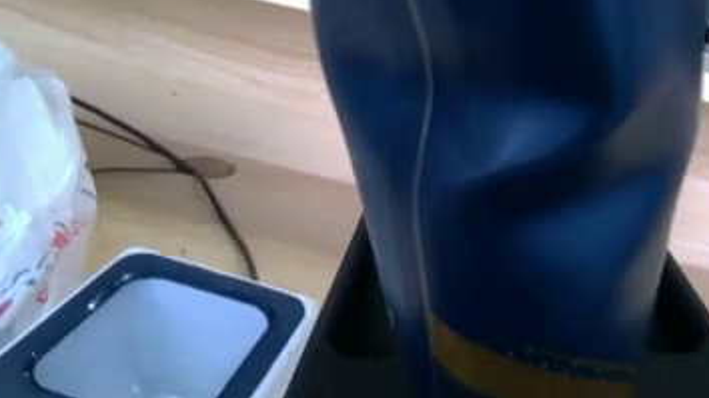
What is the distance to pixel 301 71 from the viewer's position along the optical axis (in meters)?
0.57

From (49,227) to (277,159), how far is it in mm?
264

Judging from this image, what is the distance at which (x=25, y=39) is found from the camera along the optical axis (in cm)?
61.7

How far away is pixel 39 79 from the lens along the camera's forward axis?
1.390 ft

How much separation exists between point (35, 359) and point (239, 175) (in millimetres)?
338

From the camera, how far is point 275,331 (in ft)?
0.91

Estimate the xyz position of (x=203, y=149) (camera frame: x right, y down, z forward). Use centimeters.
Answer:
(-13.2, -4.6, 61.7)

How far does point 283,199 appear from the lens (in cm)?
55.3

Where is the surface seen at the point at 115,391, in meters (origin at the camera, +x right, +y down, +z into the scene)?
(-0.083, 0.068, 0.249)

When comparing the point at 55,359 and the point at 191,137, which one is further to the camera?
the point at 191,137

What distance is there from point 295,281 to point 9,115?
191mm

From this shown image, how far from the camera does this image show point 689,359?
7.4 cm

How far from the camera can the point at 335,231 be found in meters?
0.51

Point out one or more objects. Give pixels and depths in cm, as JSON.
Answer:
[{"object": "pouch", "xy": [509, 85], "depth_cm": 4.6}, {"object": "scanner", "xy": [129, 373], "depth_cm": 25.7}]

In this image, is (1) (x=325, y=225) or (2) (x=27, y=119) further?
(1) (x=325, y=225)

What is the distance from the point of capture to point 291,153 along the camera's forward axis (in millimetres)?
602

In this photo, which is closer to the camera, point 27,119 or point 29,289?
point 29,289

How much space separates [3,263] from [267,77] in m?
0.29
